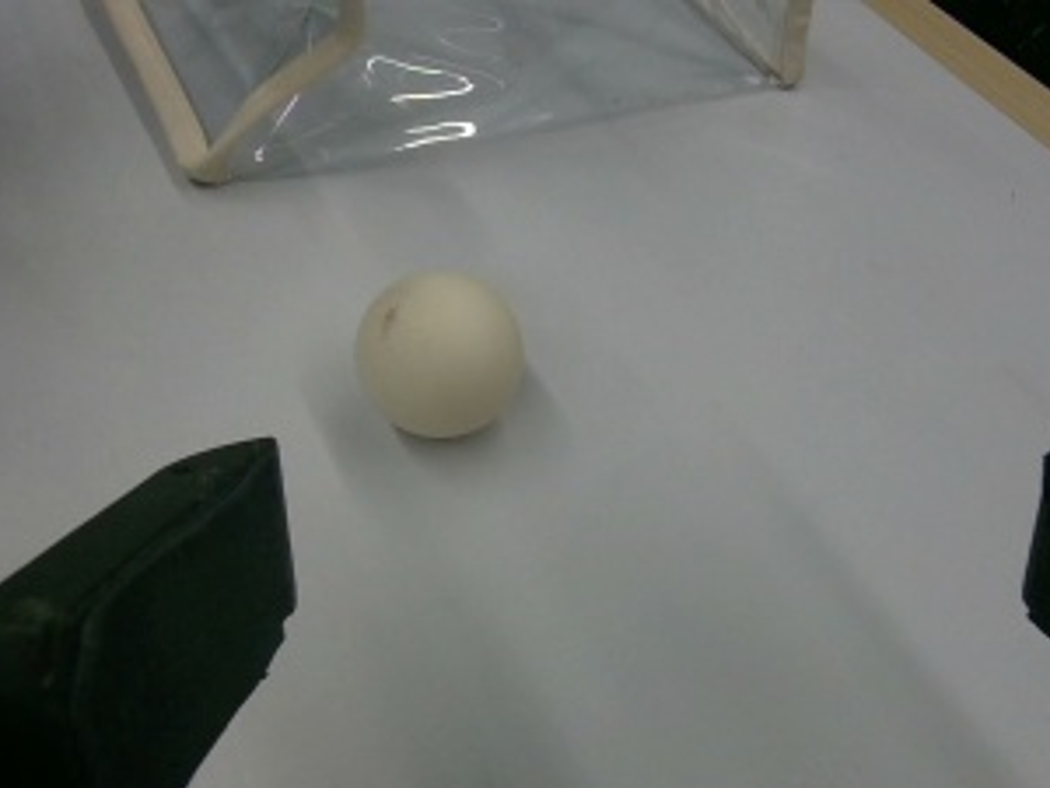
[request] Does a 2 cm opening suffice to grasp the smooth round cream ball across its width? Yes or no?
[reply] no
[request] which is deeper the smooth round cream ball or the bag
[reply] Looking at the smooth round cream ball and the bag, the one further back is the bag.
